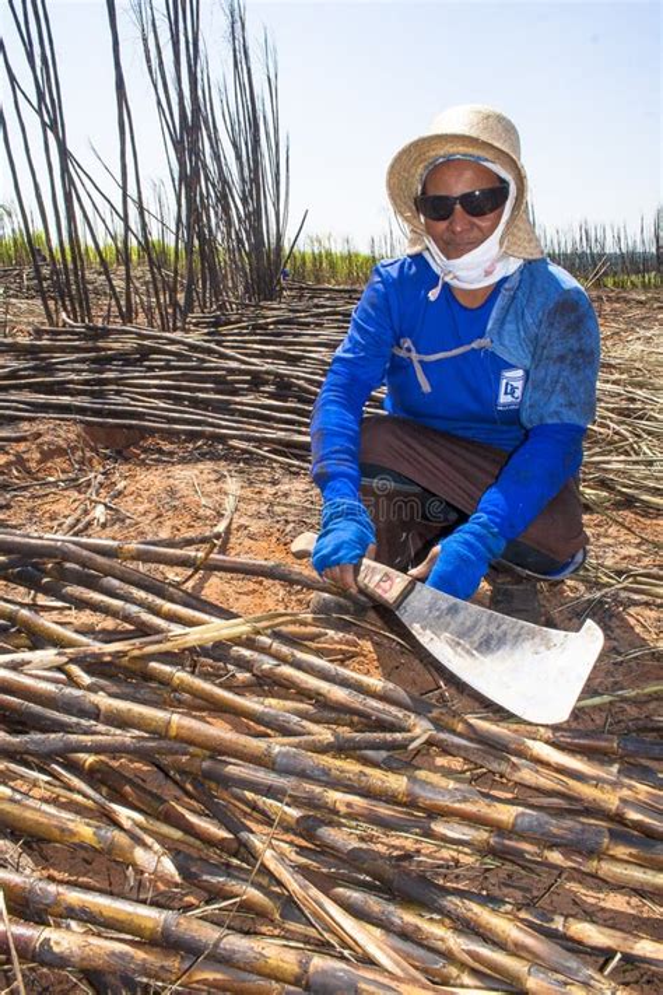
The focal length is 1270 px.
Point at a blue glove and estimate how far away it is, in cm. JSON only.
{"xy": [466, 557], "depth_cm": 189.7}
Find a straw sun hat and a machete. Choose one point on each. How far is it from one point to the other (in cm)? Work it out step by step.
Straw sun hat: at (465, 142), depth ≈ 204.5 cm
Machete: at (487, 643), depth ≈ 181.9 cm
Gap in the image plane ≈ 77.8 cm
Depth gap = 204.5 - 181.9 = 22.6 cm
Total distance = √(gap in the image plane² + depth gap²) = √(77.8² + 22.6²) = 81.0 cm
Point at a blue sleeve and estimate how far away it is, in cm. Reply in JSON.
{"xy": [350, 392], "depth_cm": 217.3}
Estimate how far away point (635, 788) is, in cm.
159.8
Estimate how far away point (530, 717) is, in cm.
171.8
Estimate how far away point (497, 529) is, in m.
1.943
